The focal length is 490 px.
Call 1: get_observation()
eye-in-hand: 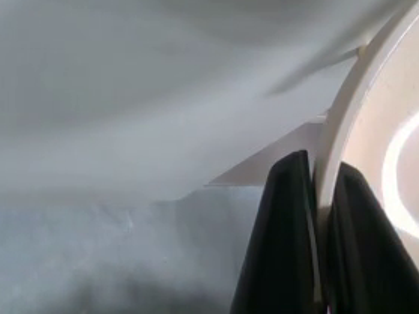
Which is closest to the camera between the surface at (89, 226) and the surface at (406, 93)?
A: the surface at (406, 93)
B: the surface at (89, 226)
A
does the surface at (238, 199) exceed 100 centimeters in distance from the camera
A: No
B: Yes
A
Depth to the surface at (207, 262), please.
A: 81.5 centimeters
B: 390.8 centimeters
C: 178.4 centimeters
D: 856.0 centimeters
A
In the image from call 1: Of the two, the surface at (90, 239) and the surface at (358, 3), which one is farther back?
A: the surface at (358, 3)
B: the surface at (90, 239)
B
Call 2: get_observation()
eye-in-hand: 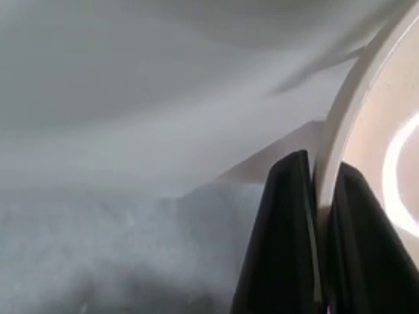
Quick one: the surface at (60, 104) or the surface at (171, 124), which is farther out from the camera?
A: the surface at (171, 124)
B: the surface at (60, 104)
A
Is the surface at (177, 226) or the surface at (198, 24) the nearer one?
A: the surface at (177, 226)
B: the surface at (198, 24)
B
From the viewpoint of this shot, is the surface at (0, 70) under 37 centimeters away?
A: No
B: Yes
B
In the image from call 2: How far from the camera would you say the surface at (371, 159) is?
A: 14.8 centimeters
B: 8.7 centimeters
A
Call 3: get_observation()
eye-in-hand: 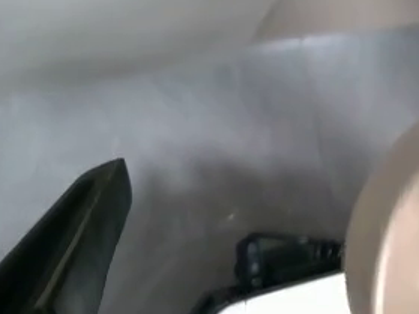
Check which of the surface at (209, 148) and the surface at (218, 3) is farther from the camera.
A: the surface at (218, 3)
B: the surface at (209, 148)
B
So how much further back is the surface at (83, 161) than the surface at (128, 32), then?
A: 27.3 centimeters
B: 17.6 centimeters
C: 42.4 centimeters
A
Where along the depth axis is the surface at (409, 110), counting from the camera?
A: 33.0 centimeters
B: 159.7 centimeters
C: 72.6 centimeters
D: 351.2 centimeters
C
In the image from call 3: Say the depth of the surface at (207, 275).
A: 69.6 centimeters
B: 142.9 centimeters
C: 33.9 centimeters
A
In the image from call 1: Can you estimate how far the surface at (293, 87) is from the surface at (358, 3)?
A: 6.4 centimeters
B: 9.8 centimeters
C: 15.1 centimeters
B
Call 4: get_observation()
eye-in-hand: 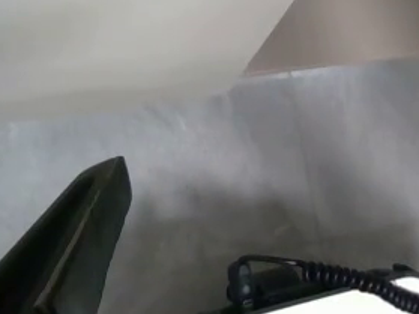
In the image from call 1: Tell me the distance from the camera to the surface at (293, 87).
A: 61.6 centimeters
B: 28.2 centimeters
B
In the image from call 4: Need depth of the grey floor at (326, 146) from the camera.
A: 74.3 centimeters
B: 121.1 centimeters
A
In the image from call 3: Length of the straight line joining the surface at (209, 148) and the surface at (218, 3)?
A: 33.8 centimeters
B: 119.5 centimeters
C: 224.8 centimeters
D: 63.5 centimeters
A
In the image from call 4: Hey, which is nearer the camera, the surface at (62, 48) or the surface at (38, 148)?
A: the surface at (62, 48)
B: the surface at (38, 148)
A
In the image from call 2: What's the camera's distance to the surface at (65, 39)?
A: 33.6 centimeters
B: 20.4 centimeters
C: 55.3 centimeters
B
